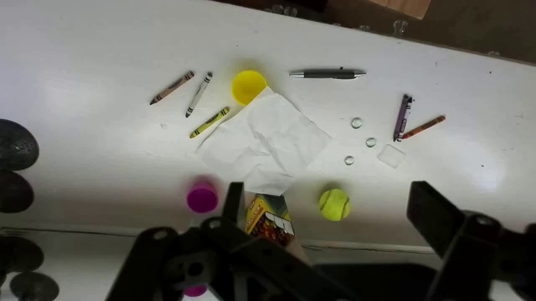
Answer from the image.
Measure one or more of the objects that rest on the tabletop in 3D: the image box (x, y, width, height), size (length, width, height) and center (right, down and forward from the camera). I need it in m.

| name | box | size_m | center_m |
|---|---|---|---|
| yellow plastic cup | [232, 70, 35, 36] | [0.058, 0.046, 0.026] | [-0.036, -0.111, 0.522] |
| green tennis ball | [319, 189, 31, 32] | [0.061, 0.060, 0.035] | [0.138, 0.109, 0.639] |

